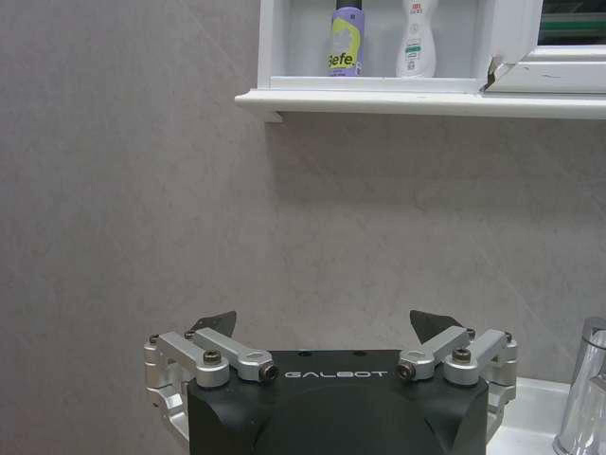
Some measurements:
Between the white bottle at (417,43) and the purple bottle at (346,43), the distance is 0.086 m.
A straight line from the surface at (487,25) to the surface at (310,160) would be 0.278 m long.
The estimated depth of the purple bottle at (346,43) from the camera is 0.459 m.
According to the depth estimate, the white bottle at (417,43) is 0.440 m from the camera.
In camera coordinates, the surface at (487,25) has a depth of 0.421 m.
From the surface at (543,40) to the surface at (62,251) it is 0.790 m.
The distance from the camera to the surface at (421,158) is 0.529 m.
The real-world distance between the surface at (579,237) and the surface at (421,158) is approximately 0.242 m.
